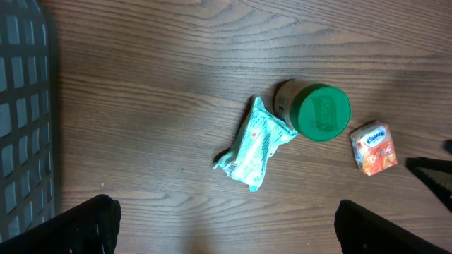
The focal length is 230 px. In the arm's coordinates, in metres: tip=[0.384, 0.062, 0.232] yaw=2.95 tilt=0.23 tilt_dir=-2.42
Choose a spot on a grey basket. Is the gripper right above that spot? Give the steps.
Grey basket: pixel (29, 113)
Going straight down, the gripper lands at: (201, 105)
Error right in the picture ≈ -0.167 m
Error up in the picture ≈ 0.010 m (measured in the arm's xy plane; from this camera angle, the point appears below the landing spot)
Picture right, in the arm's axes = (cos(yaw), sin(yaw)) = (cos(2.95), sin(2.95)) = (-0.982, 0.190)
Picture up, in the arm's axes = (-sin(yaw), cos(yaw)) = (-0.190, -0.982)
Move = error right × picture right + error up × picture up = -0.167 × (-0.982, 0.190) + 0.010 × (-0.190, -0.982) = (0.162, -0.042) m
Target = tip + move = (0.384, 0.062) + (0.162, -0.042) = (0.546, 0.020) m
Distance to move = √(0.162² + (-0.042)²) = 0.167 m
Lined up (within 0.02 m)? 0.167 ≥ 0.02, so no
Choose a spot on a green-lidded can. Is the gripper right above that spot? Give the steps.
Green-lidded can: pixel (313, 106)
Going straight down, the gripper lands at: (201, 105)
Error right in the picture ≈ 0.120 m
Error up in the picture ≈ 0.013 m
Picture right, in the arm's axes = (cos(yaw), sin(yaw)) = (cos(2.95), sin(2.95)) = (-0.982, 0.190)
Picture up, in the arm's axes = (-sin(yaw), cos(yaw)) = (-0.190, -0.982)
Move = error right × picture right + error up × picture up = 0.120 × (-0.982, 0.190) + 0.013 × (-0.190, -0.982) = (-0.120, 0.010) m
Target = tip + move = (0.384, 0.062) + (-0.120, 0.010) = (0.264, 0.072) m
Distance to move = √((-0.120)² + 0.010²) = 0.120 m
Lined up (within 0.02 m)? 0.120 ≥ 0.02, so no
